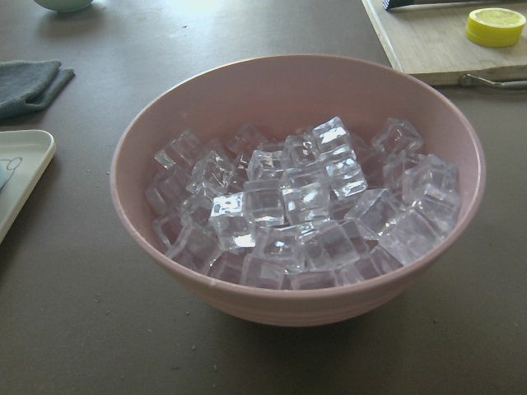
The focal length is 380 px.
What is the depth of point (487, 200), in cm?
29.9
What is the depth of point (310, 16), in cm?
56.7
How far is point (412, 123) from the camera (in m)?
0.26
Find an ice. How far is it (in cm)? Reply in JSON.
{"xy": [264, 201], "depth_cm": 22.6}
